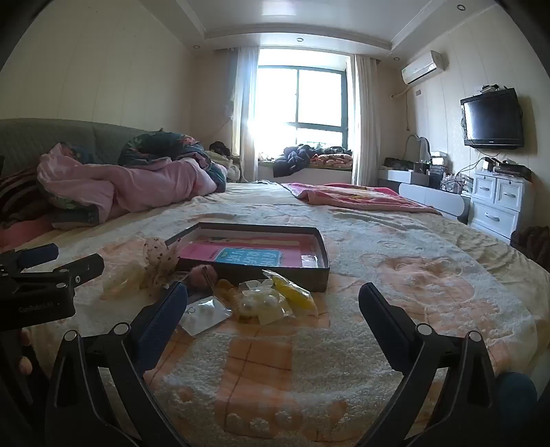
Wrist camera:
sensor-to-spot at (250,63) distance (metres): 2.4
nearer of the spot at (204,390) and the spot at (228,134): spot at (204,390)
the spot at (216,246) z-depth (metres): 0.5
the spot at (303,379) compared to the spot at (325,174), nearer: spot at (303,379)
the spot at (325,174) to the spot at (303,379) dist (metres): 3.0
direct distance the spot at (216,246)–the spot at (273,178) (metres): 2.7
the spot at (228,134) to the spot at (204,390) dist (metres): 3.1
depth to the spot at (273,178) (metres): 3.0
